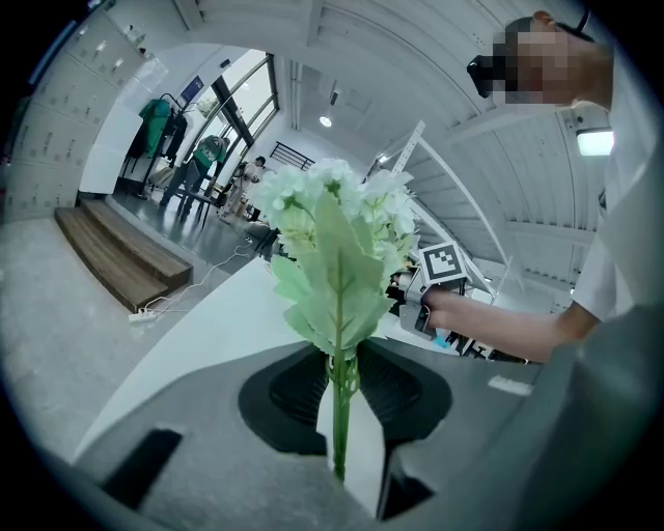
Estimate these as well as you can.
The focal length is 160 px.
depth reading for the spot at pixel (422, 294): 228 mm.
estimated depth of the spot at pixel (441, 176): 1027 mm.
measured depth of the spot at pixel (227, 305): 302 mm.
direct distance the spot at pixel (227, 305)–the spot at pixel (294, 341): 169 mm.
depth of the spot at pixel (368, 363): 80 mm.
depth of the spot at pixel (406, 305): 260 mm.
